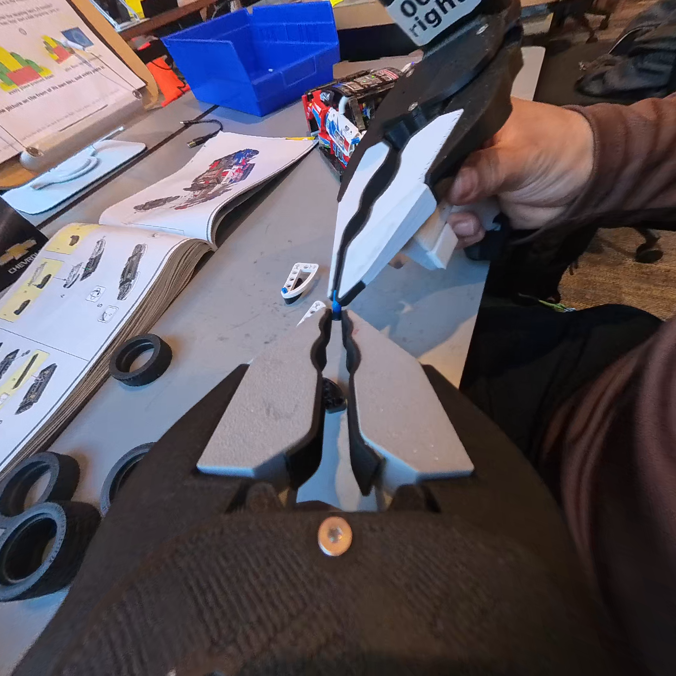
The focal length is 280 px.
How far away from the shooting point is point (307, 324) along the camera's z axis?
11.7cm

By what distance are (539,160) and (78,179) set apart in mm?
661

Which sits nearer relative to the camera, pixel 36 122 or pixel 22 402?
pixel 22 402

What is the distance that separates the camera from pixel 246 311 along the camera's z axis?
0.824ft

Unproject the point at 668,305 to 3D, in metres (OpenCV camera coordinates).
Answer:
(1.058, -0.104, 0.908)

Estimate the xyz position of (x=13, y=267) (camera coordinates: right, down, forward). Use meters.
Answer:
(-0.380, -0.083, 0.332)

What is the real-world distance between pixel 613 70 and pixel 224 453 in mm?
1272

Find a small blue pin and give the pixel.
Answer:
(335, 311)

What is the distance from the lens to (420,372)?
0.09m

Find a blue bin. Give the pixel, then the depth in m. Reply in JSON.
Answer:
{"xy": [263, 62], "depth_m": 0.674}

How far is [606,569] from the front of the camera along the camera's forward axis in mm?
140

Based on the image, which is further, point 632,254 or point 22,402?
point 632,254

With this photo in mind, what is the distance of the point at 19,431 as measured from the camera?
0.20 metres

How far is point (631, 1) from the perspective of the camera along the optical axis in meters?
2.29

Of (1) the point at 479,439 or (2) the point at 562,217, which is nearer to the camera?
(1) the point at 479,439

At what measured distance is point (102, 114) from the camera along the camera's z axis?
41.5 cm

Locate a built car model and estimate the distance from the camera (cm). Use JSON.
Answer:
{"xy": [344, 110], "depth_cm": 34.0}

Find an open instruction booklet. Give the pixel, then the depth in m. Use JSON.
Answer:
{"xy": [120, 263], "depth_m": 0.273}

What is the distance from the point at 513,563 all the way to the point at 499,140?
0.19m

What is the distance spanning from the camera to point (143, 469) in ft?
0.21

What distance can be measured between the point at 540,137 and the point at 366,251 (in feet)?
0.40
